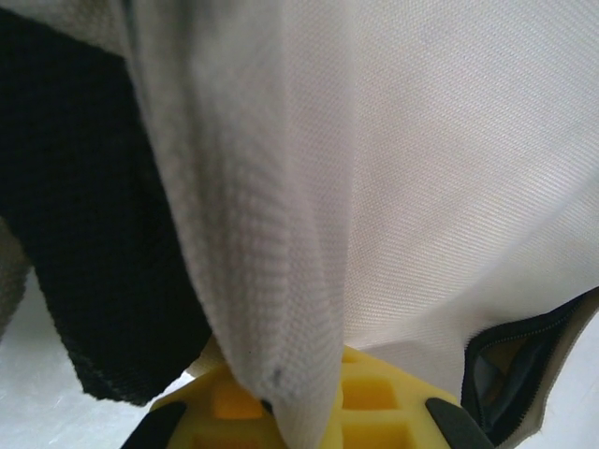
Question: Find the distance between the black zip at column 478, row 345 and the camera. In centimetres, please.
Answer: approximately 14.1 cm

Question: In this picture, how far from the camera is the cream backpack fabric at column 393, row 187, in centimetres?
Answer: approximately 10.2 cm

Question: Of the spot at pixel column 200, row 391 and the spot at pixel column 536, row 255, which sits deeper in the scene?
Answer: the spot at pixel column 536, row 255

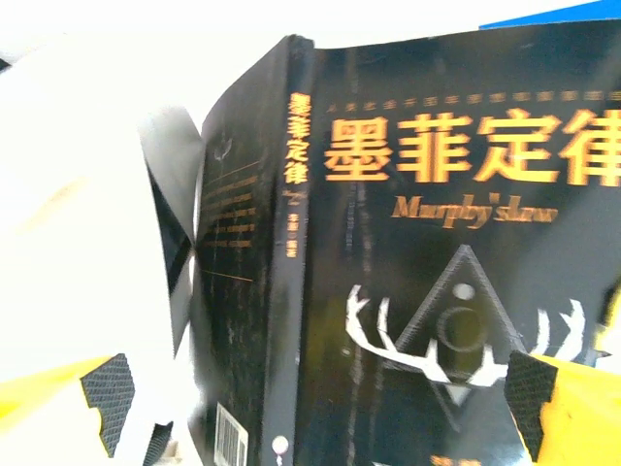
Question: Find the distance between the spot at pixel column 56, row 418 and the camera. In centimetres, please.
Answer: approximately 7.0 cm

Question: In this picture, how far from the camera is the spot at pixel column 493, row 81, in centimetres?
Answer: approximately 14.0 cm

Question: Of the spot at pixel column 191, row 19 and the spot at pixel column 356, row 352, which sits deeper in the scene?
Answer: the spot at pixel column 191, row 19

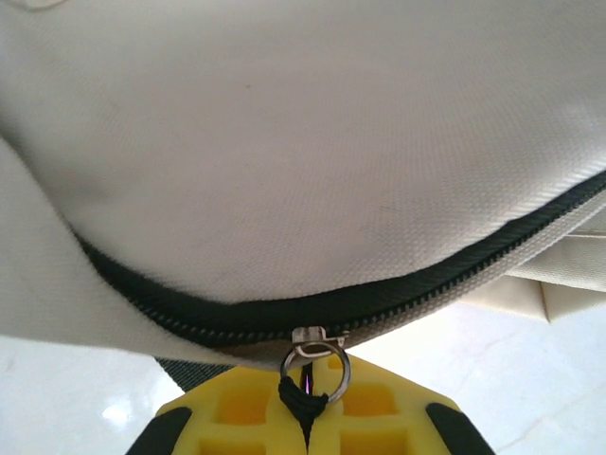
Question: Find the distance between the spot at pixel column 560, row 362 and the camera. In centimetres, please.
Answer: approximately 22.7 cm

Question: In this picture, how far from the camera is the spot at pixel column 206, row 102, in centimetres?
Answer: approximately 15.2 cm

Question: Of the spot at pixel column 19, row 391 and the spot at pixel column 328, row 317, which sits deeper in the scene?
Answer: the spot at pixel column 19, row 391

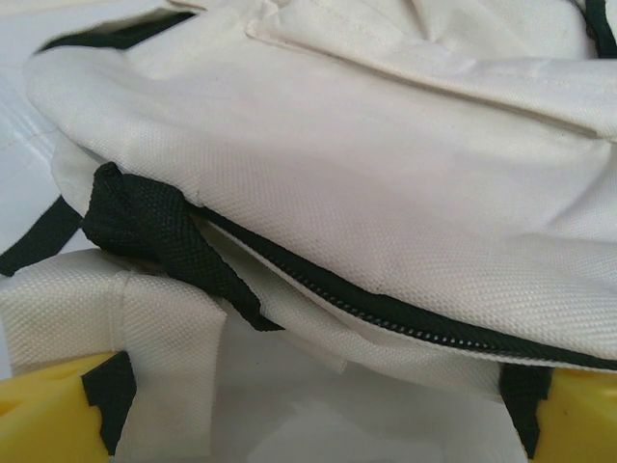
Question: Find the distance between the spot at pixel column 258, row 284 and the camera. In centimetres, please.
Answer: approximately 10.0 cm

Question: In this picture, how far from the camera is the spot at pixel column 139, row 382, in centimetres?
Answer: approximately 9.7 cm

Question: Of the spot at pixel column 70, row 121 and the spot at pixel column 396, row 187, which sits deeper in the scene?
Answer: the spot at pixel column 396, row 187

